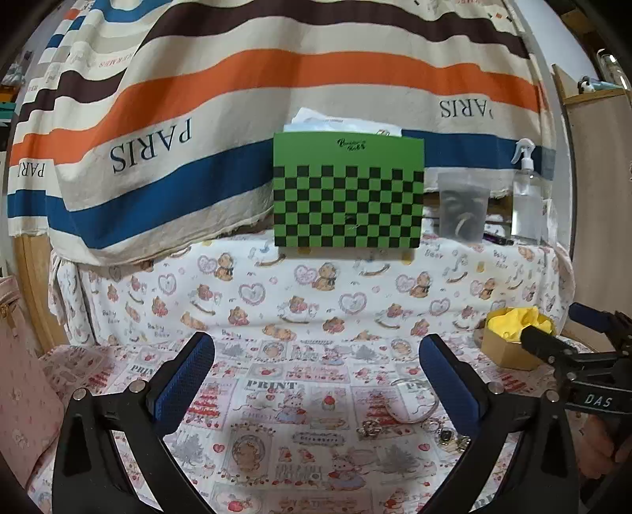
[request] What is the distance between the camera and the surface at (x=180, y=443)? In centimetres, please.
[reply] 14.5 centimetres
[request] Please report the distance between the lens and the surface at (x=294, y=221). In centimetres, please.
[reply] 26.7 centimetres
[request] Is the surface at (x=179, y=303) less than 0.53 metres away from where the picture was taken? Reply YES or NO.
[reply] YES
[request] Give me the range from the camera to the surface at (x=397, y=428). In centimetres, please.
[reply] 17.6 centimetres
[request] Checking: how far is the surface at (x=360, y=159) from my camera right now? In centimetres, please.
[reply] 24.4 centimetres
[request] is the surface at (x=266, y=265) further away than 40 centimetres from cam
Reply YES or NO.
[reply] NO
